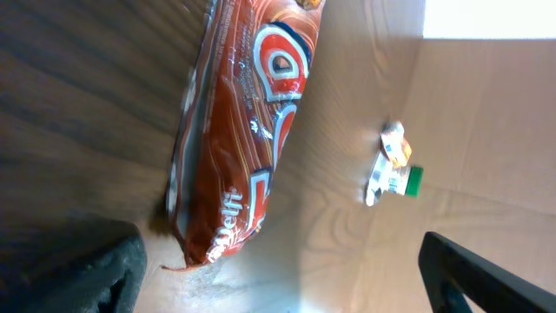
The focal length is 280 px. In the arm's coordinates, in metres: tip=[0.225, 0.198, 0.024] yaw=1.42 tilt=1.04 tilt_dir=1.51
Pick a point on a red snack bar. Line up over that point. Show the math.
Red snack bar: at (259, 42)
Where the gripper would land: (246, 247)
Error right in the picture ≈ 0.023 m
Error up in the picture ≈ 0.069 m
Picture right, in the arm's axes = (cos(yaw), sin(yaw)) = (cos(1.42), sin(1.42)) = (0.150, 0.989)
Picture up, in the arm's axes = (-sin(yaw), cos(yaw)) = (-0.989, 0.150)
Move = error right × picture right + error up × picture up = 0.023 × (0.150, 0.989) + 0.069 × (-0.989, 0.150) = (-0.065, 0.033) m
Target = tip + move = (0.225, 0.198) + (-0.065, 0.033) = (0.160, 0.231) m
Distance to move = √((-0.065)² + 0.033²) = 0.073 m
Lined up before the move (within 0.02 m)? 0.073 ≥ 0.02, so no
